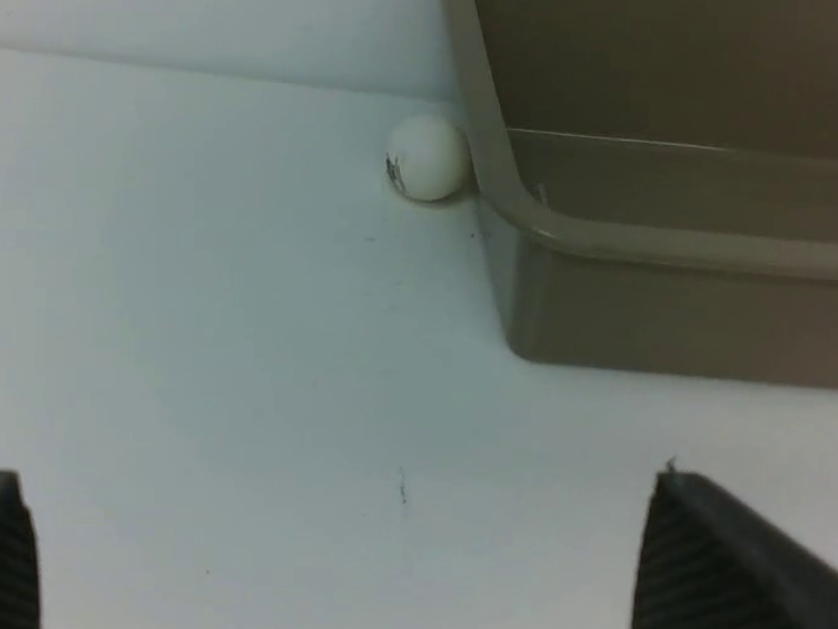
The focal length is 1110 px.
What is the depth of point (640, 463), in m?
0.425
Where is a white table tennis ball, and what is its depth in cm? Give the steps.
Position in the image: (428, 157)
Opposite edges: (428, 113), (428, 203)
Apparent size = 203 - 113 = 90 px
Actual size ≈ 4.2 cm
Depth = focal length · actual size / apparent size = 1110 · 4.2 / 90 = 51.8 cm
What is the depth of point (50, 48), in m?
0.578
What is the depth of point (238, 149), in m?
0.540
